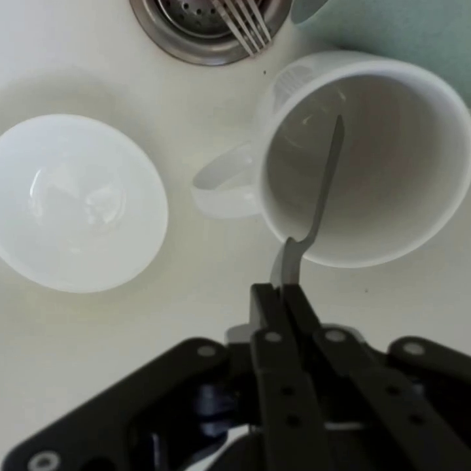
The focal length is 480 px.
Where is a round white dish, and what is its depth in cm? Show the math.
Position in the image: (71, 193)
Opposite edges: (48, 287), (95, 120)
Span in the image = √((95 − 48)² + (287 − 120)²) = 173 px
Actual span ≈ 13.5 cm
Distance from the camera = focal length × actual span / span in the image = 480 × 13.5 / 173 = 37.5 cm
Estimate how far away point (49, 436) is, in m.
0.09
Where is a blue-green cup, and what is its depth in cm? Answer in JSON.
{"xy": [432, 28], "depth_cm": 27.1}
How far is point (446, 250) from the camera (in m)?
0.38
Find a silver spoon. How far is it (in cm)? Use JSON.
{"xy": [289, 257], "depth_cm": 17.7}
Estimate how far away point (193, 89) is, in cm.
34.9
